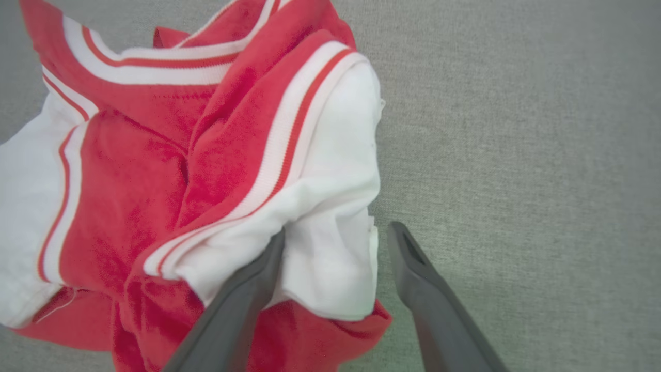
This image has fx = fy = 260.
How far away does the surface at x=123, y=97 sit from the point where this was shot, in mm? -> The depth is 108 mm.
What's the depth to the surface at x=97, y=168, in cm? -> The surface at x=97, y=168 sits about 10.8 cm away.
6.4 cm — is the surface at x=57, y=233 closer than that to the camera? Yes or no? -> No
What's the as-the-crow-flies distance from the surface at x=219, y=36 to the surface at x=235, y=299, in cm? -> Estimated: 11.0 cm.
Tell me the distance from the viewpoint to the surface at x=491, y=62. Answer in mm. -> About 169 mm from the camera.
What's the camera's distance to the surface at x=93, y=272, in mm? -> About 98 mm from the camera.
